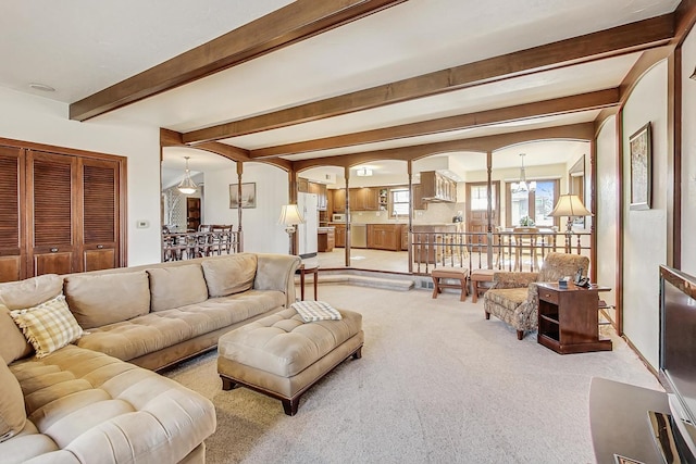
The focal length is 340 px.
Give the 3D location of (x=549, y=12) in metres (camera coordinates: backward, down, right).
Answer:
(-2.28, -1.49, 1.37)

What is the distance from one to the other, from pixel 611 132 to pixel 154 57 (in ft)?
16.3

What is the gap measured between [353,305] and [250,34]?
3.56 meters

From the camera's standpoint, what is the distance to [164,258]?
536 centimetres

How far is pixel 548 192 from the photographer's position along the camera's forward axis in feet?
30.0

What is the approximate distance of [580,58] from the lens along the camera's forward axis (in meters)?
2.60

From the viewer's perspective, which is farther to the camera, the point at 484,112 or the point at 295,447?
the point at 484,112

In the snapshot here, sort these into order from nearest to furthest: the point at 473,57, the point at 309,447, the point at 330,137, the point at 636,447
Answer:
the point at 636,447
the point at 309,447
the point at 473,57
the point at 330,137

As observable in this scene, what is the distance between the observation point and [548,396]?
2355 mm

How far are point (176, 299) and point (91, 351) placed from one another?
1.10 metres

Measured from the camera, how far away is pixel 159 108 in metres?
4.25

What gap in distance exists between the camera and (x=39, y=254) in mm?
3990

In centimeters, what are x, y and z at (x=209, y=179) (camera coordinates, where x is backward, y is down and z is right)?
(-931, -145, -384)

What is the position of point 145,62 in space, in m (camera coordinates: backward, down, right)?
(-3.01, -1.52, -1.82)

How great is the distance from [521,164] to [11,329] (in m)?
9.48

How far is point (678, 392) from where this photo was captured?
1.12 meters

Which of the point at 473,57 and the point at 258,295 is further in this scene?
the point at 258,295

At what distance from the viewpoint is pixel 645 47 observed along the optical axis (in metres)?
2.43

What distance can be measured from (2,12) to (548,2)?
12.0ft

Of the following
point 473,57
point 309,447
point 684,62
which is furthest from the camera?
point 473,57

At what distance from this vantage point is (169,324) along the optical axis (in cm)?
268

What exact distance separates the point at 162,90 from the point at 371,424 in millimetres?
3300

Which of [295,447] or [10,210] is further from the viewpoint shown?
[10,210]
